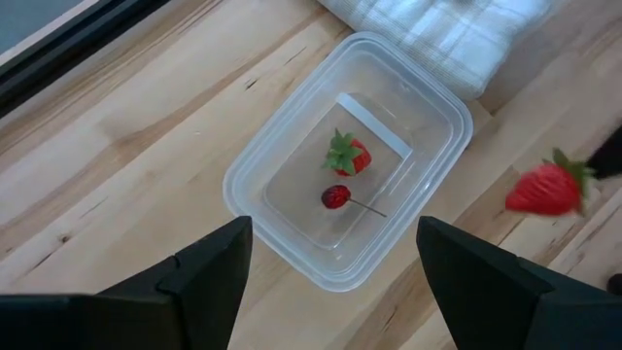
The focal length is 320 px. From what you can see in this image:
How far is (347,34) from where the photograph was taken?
0.970 ft

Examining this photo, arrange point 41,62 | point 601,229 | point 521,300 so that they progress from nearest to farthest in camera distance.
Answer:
point 521,300
point 41,62
point 601,229

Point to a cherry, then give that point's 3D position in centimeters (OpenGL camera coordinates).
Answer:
(334,197), at (1.8, -1.7, -26.7)

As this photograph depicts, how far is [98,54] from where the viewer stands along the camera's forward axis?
0.891 ft

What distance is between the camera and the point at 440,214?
0.924ft

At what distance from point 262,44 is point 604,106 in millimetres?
343

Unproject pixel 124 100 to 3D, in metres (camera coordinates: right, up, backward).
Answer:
(-0.162, 0.066, -0.269)

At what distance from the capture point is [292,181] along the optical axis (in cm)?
27.3

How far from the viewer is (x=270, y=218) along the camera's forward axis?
0.27 metres

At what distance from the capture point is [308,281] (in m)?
0.26

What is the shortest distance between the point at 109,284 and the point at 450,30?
0.35m

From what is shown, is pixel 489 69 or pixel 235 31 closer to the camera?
pixel 489 69

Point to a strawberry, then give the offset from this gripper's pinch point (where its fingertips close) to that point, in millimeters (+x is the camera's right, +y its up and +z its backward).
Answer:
(347, 155), offset (17, 37, -136)

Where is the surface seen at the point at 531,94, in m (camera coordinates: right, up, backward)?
(0.214, 0.082, -0.306)

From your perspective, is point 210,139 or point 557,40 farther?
point 557,40

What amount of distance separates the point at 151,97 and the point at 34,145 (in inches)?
3.95

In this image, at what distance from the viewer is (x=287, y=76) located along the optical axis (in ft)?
0.94

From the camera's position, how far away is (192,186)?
0.870 ft

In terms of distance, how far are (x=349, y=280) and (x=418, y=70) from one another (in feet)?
0.54
